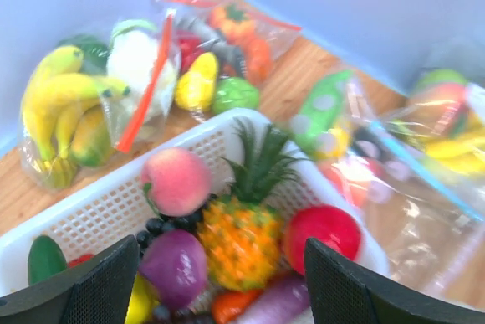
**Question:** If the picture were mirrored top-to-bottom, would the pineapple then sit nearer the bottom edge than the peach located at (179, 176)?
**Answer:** no

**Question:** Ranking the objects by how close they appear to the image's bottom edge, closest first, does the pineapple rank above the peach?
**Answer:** yes

